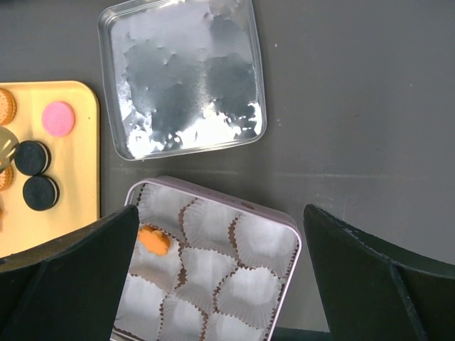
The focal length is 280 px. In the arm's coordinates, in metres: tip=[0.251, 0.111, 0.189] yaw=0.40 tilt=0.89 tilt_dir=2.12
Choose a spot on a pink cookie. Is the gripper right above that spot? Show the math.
Pink cookie: at (57, 118)
Going straight down, the gripper lands at: (249, 191)
Error right in the picture ~ -0.243 m
Error up in the picture ~ 0.088 m
Picture right, in the arm's axes = (cos(yaw), sin(yaw)) = (cos(0.40), sin(0.40)) = (0.921, 0.389)
Picture up, in the arm's axes = (-sin(yaw), cos(yaw)) = (-0.389, 0.921)
Move = error right * picture right + error up * picture up = -0.243 * (0.921, 0.389) + 0.088 * (-0.389, 0.921) = (-0.258, -0.013) m
Target = tip + move = (0.251, 0.111) + (-0.258, -0.013) = (-0.007, 0.098) m
Length of the move = sqrt((-0.258)**2 + (-0.013)**2) = 0.258 m
Lined up (within 0.02 m)? 0.258 >= 0.02, so no
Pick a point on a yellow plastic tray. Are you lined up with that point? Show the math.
Yellow plastic tray: at (25, 227)
Going straight down, the gripper lands at: (249, 191)
Error right in the picture ~ -0.302 m
Error up in the picture ~ -0.054 m
Picture right, in the arm's axes = (cos(yaw), sin(yaw)) = (cos(0.40), sin(0.40)) = (0.921, 0.389)
Picture up, in the arm's axes = (-sin(yaw), cos(yaw)) = (-0.389, 0.921)
Move = error right * picture right + error up * picture up = -0.302 * (0.921, 0.389) + (-0.054) * (-0.389, 0.921) = (-0.257, -0.167) m
Target = tip + move = (0.251, 0.111) + (-0.257, -0.167) = (-0.006, -0.056) m
Length of the move = sqrt((-0.257)**2 + (-0.167)**2) = 0.306 m
Lined up (within 0.02 m)? 0.306 >= 0.02, so no
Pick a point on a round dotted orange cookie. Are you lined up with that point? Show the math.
Round dotted orange cookie: at (7, 99)
Going straight down, the gripper lands at: (249, 191)
Error right in the picture ~ -0.312 m
Error up in the picture ~ 0.115 m
Picture right, in the arm's axes = (cos(yaw), sin(yaw)) = (cos(0.40), sin(0.40)) = (0.921, 0.389)
Picture up, in the arm's axes = (-sin(yaw), cos(yaw)) = (-0.389, 0.921)
Move = error right * picture right + error up * picture up = -0.312 * (0.921, 0.389) + 0.115 * (-0.389, 0.921) = (-0.332, -0.015) m
Target = tip + move = (0.251, 0.111) + (-0.332, -0.015) = (-0.081, 0.096) m
Length of the move = sqrt((-0.332)**2 + (-0.015)**2) = 0.332 m
Lined up (within 0.02 m)? 0.332 >= 0.02, so no
